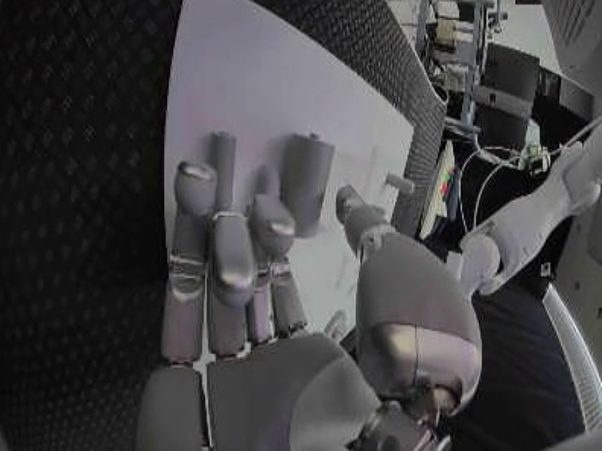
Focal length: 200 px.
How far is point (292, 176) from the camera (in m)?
0.15
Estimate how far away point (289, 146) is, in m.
0.15
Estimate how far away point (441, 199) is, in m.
1.37
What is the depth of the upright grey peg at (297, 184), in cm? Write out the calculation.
Physical span ≈ 3.5 cm
Edge pixels: (281, 181), (326, 189)
Span in the image = √((326 - 281)² + (189 - 181)²) = 46 px
Distance = focal length × physical span / span in the image = 200 × 3.5 / 46 = 15.2 cm
